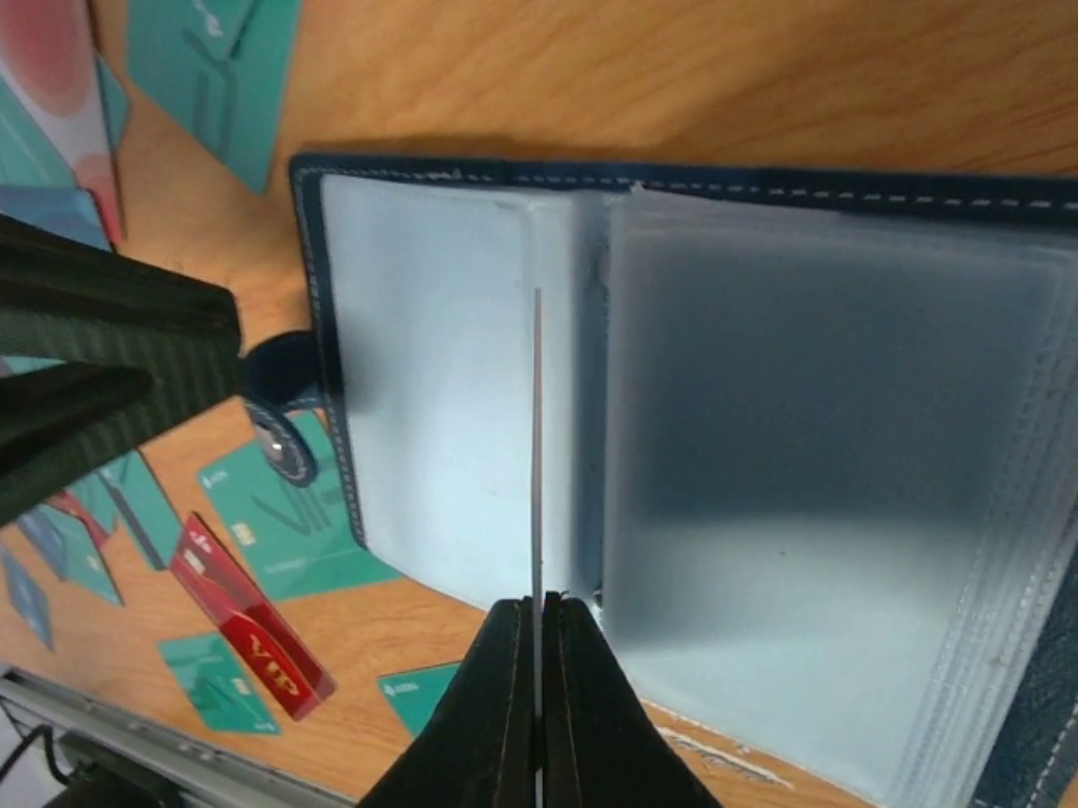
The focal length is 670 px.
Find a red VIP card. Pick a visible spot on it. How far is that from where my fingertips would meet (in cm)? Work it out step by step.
Where the fingertips would meet: pixel (538, 634), depth ~ 9.5 cm
Red VIP card: pixel (211, 576), depth ~ 26.0 cm
Forward = object depth - fingertip depth = 26.0 - 9.5 = 16.5 cm
Right of the fingertips ~ -12.8 cm
Down from the fingertips ~ 3.6 cm
Total distance = sqrt(forward**2 + right**2 + down**2) = sqrt(16.5**2 + (-12.8)**2 + 3.6**2) = 21.2 cm
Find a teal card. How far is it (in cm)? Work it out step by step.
Location: (204, 664)
Edge pixels: (187, 638), (247, 732)
Size in pixels = sqrt((247 - 187)**2 + (732 - 638)**2) = 112 px
True size ~ 5.3 cm
Depth = focal length * true size / size in pixels = 670 * 5.3 / 112 = 31.7 cm
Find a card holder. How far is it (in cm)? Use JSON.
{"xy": [922, 753], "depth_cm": 10.3}
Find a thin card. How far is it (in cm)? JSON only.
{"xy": [27, 598], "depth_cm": 44.9}
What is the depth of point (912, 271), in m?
0.078
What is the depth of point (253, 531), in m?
0.225
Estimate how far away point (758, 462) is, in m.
0.099
